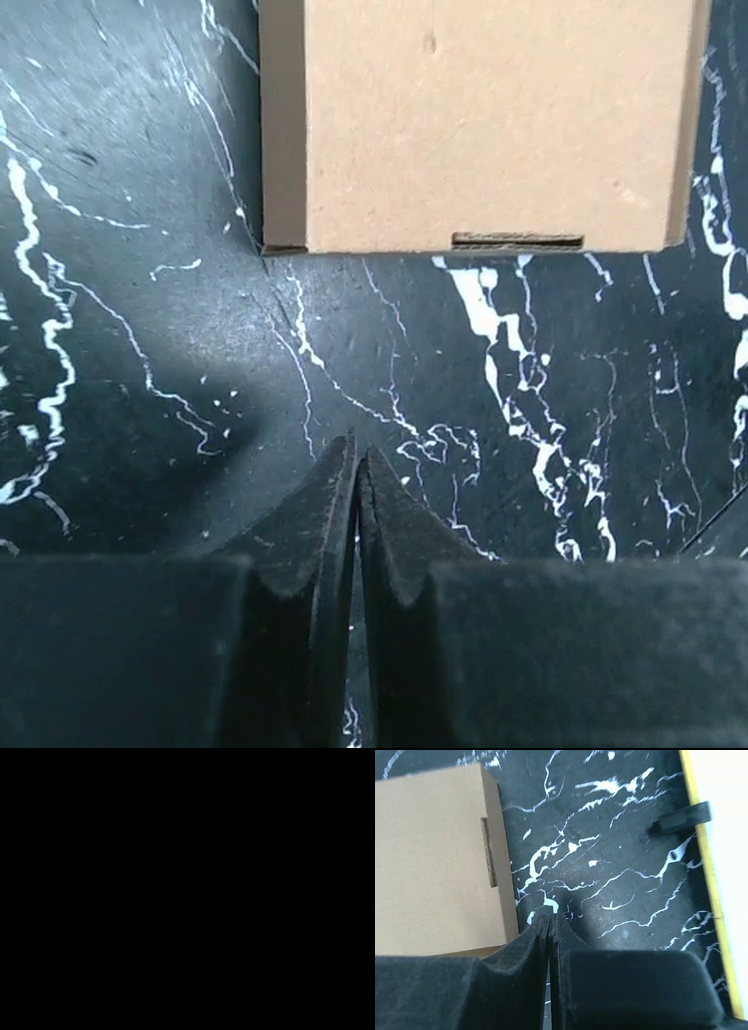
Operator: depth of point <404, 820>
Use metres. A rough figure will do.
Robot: about 0.16 metres
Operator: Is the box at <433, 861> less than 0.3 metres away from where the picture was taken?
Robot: yep
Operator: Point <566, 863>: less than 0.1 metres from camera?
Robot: nope
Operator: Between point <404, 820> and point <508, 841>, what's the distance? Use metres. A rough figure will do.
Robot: about 0.07 metres
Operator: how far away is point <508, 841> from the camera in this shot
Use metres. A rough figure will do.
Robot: about 0.19 metres
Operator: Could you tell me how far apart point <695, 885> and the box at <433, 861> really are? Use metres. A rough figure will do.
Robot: about 0.20 metres
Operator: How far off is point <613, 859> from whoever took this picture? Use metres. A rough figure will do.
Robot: about 0.19 metres
